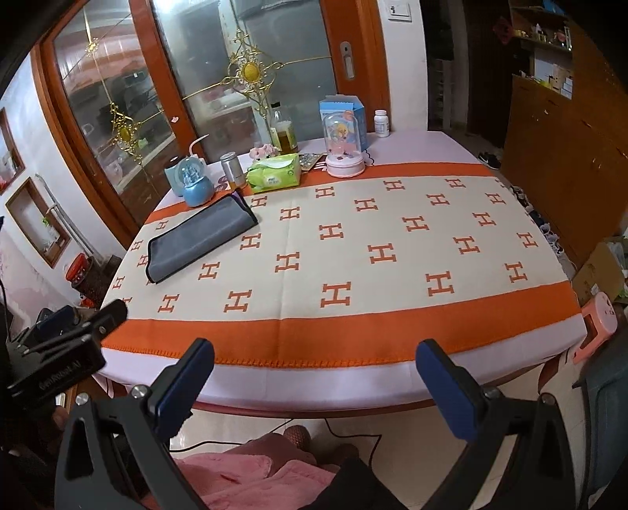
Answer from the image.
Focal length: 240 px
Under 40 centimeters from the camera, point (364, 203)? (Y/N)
N

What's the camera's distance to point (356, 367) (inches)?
Estimated at 12.0 inches.

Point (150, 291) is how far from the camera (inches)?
It's about 18.6 inches away.

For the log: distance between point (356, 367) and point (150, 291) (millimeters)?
Somewhere around 483 millimeters.

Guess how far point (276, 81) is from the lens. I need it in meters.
I'd say 0.682 meters.

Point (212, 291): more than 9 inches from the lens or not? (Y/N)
Y

